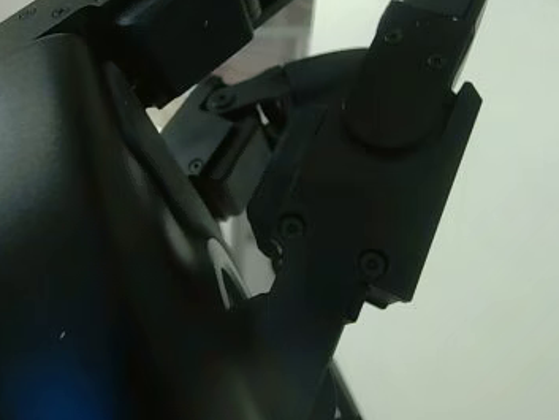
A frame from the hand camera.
[request] Who's farther from the camera here, the point at (390, 385) or the point at (488, 366)?
1) the point at (488, 366)
2) the point at (390, 385)
[reply] 2)
[request] Measure the point at (353, 358) to the point at (510, 414), straight line.
1) 56.4 in
2) 12.2 in
3) 26.2 in
4) 5.7 in
[reply] 2)
[request] Quick check: how far is the point at (488, 366) from the point at (455, 248)?
1) 2.0 in
2) 3.9 in
3) 7.8 in
[reply] 2)
